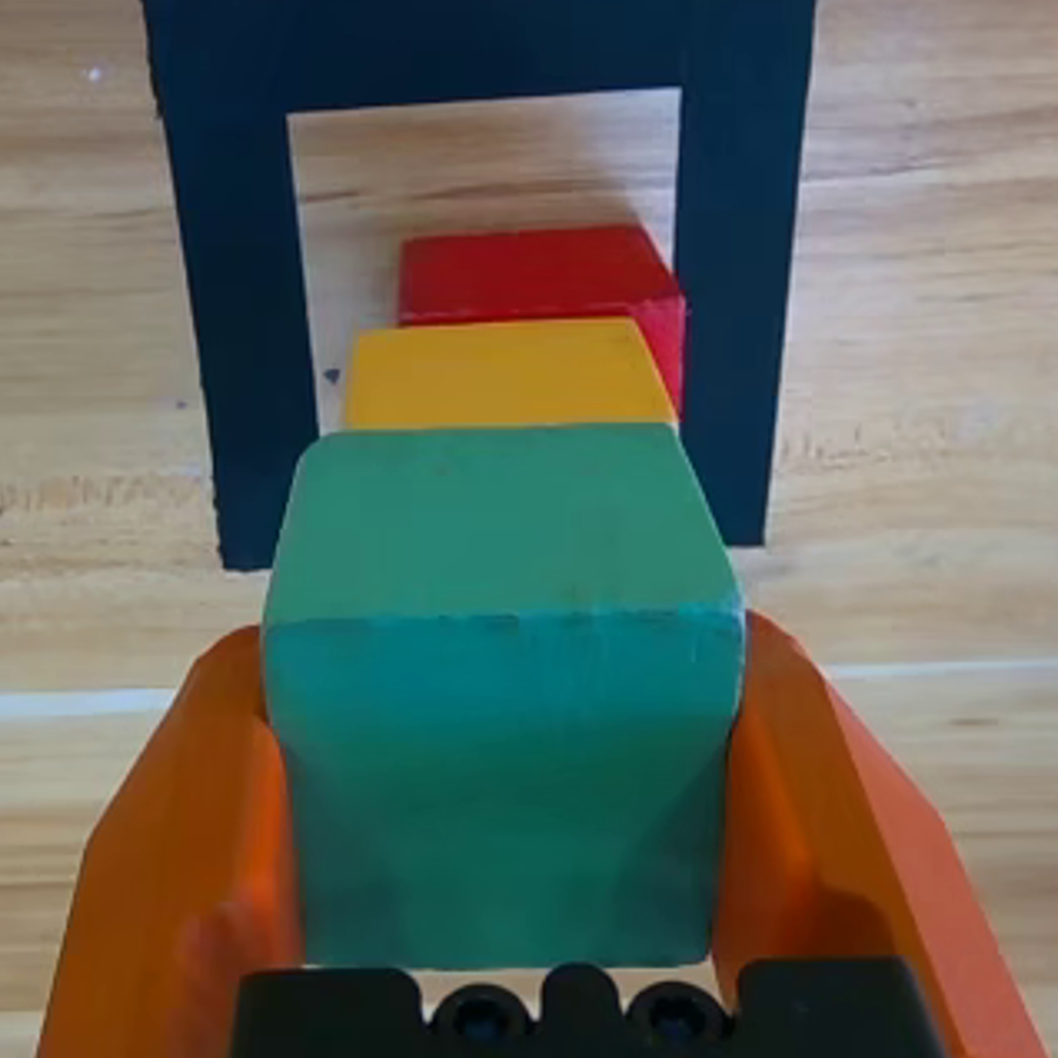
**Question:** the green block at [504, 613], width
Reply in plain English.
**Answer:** The green block at [504, 613] is approximately 4.1 cm in width.

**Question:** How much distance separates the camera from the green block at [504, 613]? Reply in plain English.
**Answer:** The green block at [504, 613] sits 11.0 cm from the camera.

